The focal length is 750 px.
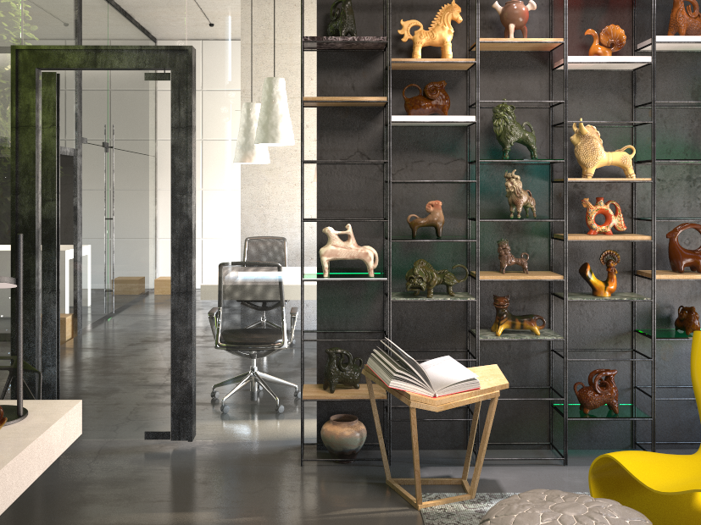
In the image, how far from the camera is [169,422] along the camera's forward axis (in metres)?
4.66

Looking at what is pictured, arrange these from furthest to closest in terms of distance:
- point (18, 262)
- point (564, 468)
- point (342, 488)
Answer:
point (564, 468)
point (342, 488)
point (18, 262)

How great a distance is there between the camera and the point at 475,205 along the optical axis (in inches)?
177

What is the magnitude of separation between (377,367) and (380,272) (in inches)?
30.7

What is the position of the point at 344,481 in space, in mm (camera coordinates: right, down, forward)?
(-33, 1164, 4140)

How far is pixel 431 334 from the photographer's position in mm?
4568

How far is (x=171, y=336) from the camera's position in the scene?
4.58 metres

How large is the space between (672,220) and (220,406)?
285 centimetres

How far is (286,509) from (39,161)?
8.20 ft

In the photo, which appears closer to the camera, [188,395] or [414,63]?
[414,63]

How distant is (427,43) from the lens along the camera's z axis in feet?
13.9

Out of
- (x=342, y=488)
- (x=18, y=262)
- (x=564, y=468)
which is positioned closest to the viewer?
(x=18, y=262)

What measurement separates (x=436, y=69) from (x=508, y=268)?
127 cm

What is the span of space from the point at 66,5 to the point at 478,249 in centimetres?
285

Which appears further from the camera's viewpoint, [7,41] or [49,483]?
[7,41]

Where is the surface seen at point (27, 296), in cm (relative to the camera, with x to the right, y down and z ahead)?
(-195, 21, 452)

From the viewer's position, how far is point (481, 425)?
15.2 ft

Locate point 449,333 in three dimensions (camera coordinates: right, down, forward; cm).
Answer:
(59, 42, 457)

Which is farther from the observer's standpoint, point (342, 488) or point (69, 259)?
point (69, 259)

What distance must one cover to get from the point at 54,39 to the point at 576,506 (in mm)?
3760

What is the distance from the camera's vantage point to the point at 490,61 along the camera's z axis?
14.5 feet

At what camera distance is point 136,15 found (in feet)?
14.4

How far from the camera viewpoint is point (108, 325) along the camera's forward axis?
459 centimetres
